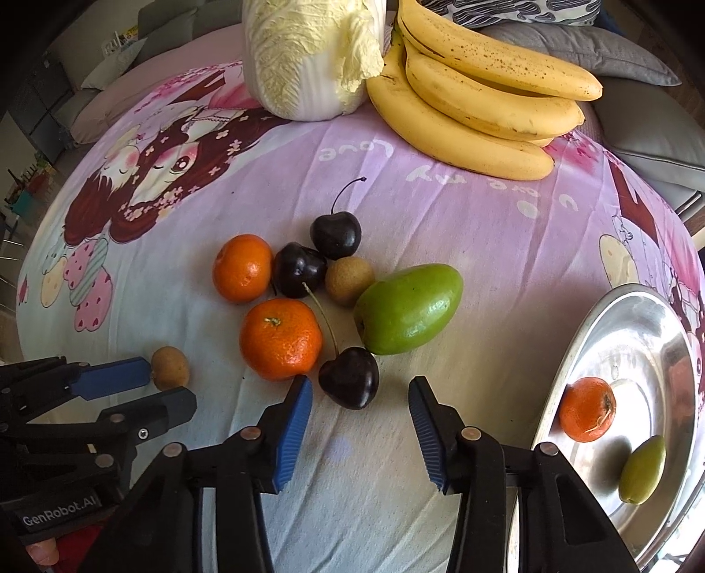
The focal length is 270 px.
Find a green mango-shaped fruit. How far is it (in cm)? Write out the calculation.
Pixel: (405, 309)
Edge pixels: (396, 272), (425, 343)
Apparent size = sqrt((425 - 396)**2 + (343 - 272)**2) = 77 px
True size ~ 3.5 cm
Depth = focal length * true size / apparent size = 270 * 3.5 / 77 = 12.3 cm
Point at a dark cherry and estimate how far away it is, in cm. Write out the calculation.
Pixel: (297, 263)
Edge pixels: (273, 262), (322, 282)
Apparent size = sqrt((322 - 273)**2 + (282 - 262)**2) = 53 px
True size ~ 2.8 cm
Depth = focal length * true size / apparent size = 270 * 2.8 / 53 = 14.3 cm
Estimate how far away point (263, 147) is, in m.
0.187
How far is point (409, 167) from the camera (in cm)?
17.4
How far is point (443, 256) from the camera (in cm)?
15.1
